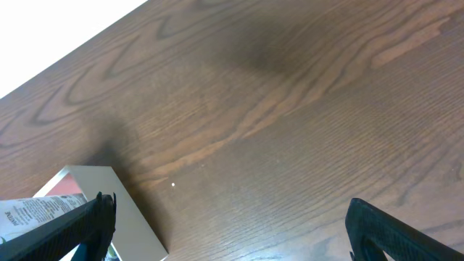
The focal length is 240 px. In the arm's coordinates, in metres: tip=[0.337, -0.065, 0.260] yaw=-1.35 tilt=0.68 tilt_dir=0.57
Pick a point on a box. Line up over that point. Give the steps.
Box: at (85, 180)
Spot straight below the gripper: (278, 188)
Gap right in the picture ~ -0.280 m
Gap up in the picture ~ 0.009 m
Picture right, in the arm's axes = (cos(yaw), sin(yaw)) = (cos(-1.35), sin(-1.35)) = (0.219, -0.976)
Picture up, in the arm's axes = (-sin(yaw), cos(yaw)) = (0.976, 0.219)
Move = gap right * picture right + gap up * picture up = -0.280 * (0.219, -0.976) + 0.009 * (0.976, 0.219) = (-0.053, 0.275) m
Target = tip + move = (0.337, -0.065) + (-0.053, 0.275) = (0.284, 0.210) m
Distance to move = sqrt((-0.053)**2 + 0.275**2) = 0.280 m
Lined up before moving (within 0.02 m)? 0.280 >= 0.02, so no
